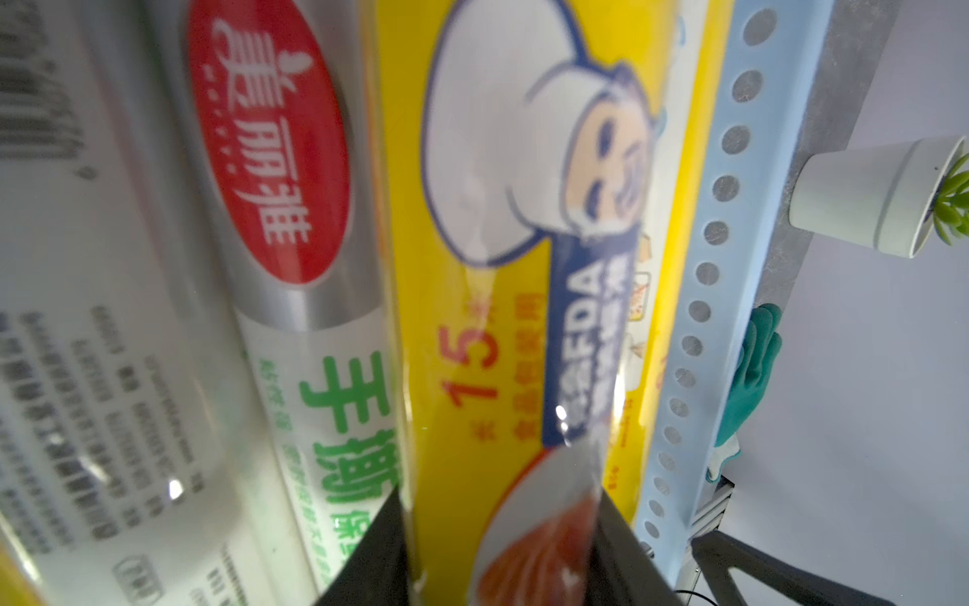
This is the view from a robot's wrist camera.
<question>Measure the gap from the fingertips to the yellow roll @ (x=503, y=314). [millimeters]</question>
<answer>Distance is 66 mm.</answer>
